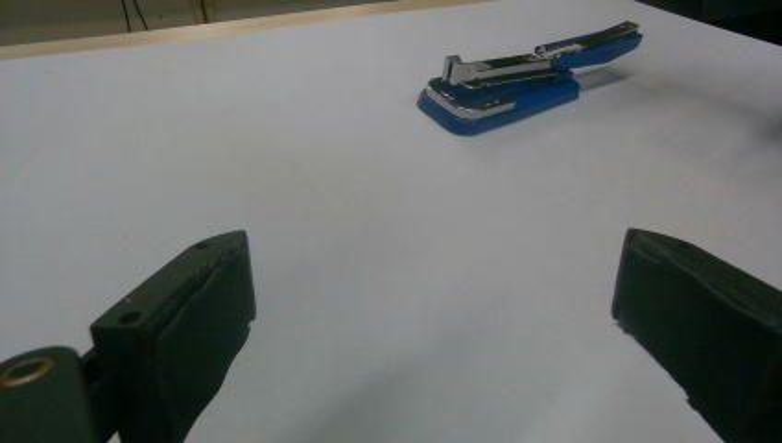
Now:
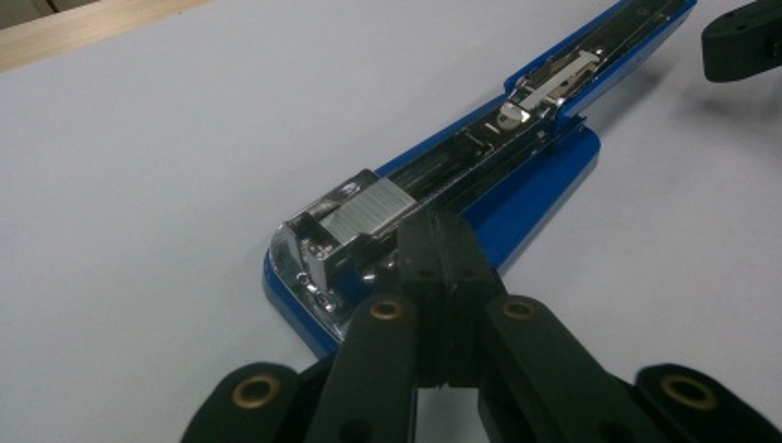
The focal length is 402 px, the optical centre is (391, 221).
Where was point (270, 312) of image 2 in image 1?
[420, 112]
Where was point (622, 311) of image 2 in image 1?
[573, 138]
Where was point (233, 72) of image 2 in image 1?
[396, 41]
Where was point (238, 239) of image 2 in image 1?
[405, 92]
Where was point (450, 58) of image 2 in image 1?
[510, 53]
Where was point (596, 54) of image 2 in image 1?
[582, 46]
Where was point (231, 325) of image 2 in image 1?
[404, 113]
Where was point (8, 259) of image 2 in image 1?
[308, 82]
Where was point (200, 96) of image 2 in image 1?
[380, 47]
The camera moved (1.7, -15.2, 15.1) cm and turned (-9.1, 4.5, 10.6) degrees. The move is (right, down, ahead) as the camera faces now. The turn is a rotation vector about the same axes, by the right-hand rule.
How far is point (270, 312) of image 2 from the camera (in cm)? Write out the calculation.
Same point in image 1: (420, 112)
Lens distortion: small
Without the rotation = (420, 112) rotated by (9.1, -4.5, -10.6) degrees = (361, 39)
Parallax in y = 39 - 312 = -273 px
Pixels from centre = 39 - 221 = -182 px
Depth = (focal length · move down - pixels from centre · move ahead) / parallax = (402 · (-15.2) - (-182) · 15.1) / (-273) = (-6110.4 - (-2748.2)) / (-273) = -3362.2 / (-273) = 12.3 cm
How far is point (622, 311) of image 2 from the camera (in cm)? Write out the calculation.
Same point in image 1: (573, 138)
Lens distortion: small
Without the rotation = (573, 138) rotated by (9.1, -4.5, -10.6) degrees = (520, 42)
Parallax in y = 42 - 311 = -269 px
Pixels from centre = 42 - 221 = -179 px
Depth = (focal length · move down - pixels from centre · move ahead) / parallax = (402 · (-15.2) - (-179) · 15.1) / (-269) = (-6110.4 - (-2702.9)) / (-269) = -3407.5 / (-269) = 12.7 cm
